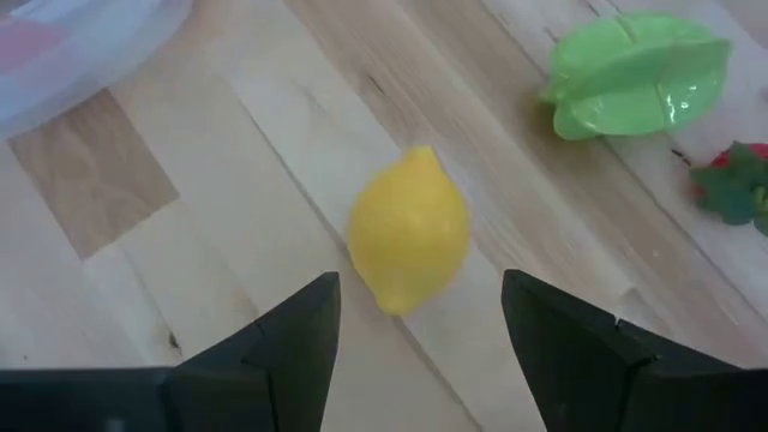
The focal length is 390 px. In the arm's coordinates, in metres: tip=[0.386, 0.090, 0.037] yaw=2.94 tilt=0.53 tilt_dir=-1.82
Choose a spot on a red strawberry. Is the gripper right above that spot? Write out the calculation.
Red strawberry: pixel (733, 180)
Going straight down, the gripper lands at: (416, 284)
Gap right in the picture ≈ 0.127 m
Gap up in the picture ≈ 0.040 m
Picture right, in the arm's axes = (cos(yaw), sin(yaw)) = (cos(2.94), sin(2.94)) = (-0.980, 0.200)
Picture up, in the arm's axes = (-sin(yaw), cos(yaw)) = (-0.200, -0.980)
Move = gap right × picture right + gap up × picture up = 0.127 × (-0.980, 0.200) + 0.040 × (-0.200, -0.980) = (-0.132, -0.014) m
Goal = tip + move = (0.386, 0.090) + (-0.132, -0.014) = (0.254, 0.076) m
Distance to move = √((-0.132)² + (-0.014)²) = 0.133 m
Lined up (within 0.02 m)? 0.133 ≥ 0.02, so no
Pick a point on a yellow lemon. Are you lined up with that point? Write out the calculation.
Yellow lemon: pixel (408, 228)
Going straight down, the gripper lands at: (416, 284)
Gap right in the picture ≈ -0.003 m
Gap up in the picture ≈ 0.018 m
Picture right, in the arm's axes = (cos(yaw), sin(yaw)) = (cos(2.94), sin(2.94)) = (-0.980, 0.200)
Picture up, in the arm's axes = (-sin(yaw), cos(yaw)) = (-0.200, -0.980)
Move = gap right × picture right + gap up × picture up = -0.003 × (-0.980, 0.200) + 0.018 × (-0.200, -0.980) = (-0.001, -0.018) m
Goal = tip + move = (0.386, 0.090) + (-0.001, -0.018) = (0.385, 0.072) m
Distance to move = √((-0.001)² + (-0.018)²) = 0.018 m
Lined up (within 0.02 m)? 0.018 < 0.02, so yes
